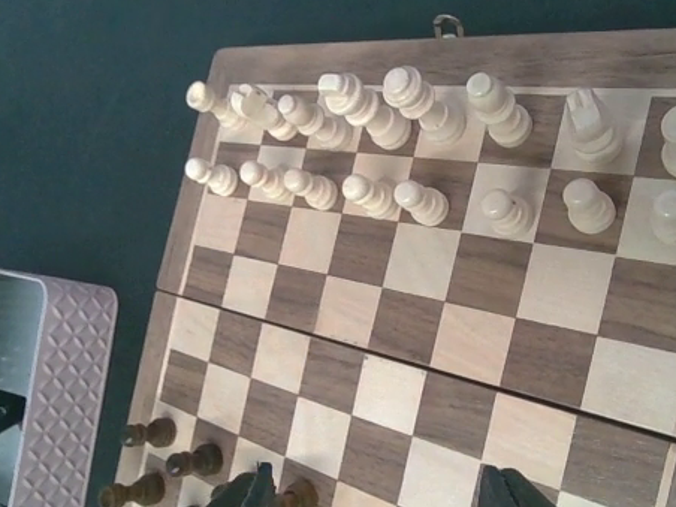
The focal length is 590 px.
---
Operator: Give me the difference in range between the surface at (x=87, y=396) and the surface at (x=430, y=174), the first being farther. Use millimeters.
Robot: ~122 mm
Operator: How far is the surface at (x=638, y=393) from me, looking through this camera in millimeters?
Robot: ~194 mm
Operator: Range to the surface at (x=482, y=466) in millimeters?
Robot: ~219 mm
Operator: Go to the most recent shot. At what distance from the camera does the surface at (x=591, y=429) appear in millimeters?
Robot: ~200 mm
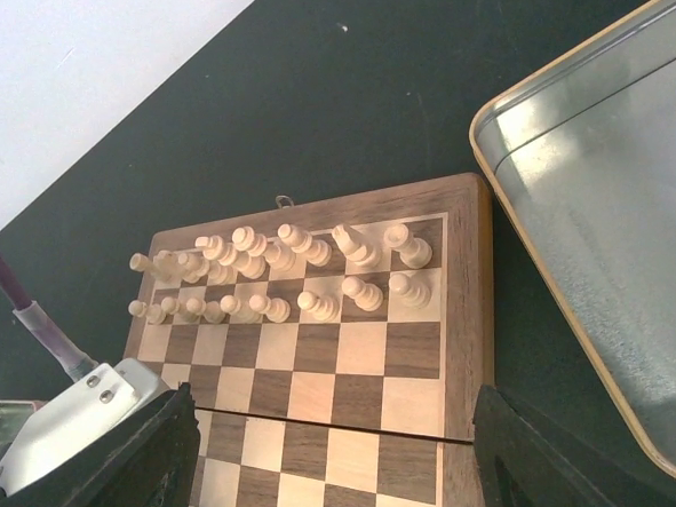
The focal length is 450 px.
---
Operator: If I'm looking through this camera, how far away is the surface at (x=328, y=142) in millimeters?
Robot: ~359 mm
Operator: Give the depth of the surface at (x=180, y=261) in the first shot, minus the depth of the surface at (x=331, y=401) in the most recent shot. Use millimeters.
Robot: 80 mm
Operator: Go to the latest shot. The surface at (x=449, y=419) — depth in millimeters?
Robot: ~217 mm
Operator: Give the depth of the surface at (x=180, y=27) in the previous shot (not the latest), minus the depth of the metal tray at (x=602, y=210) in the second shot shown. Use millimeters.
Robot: 173 mm
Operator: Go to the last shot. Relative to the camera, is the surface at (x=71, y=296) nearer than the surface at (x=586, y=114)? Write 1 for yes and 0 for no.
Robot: 0
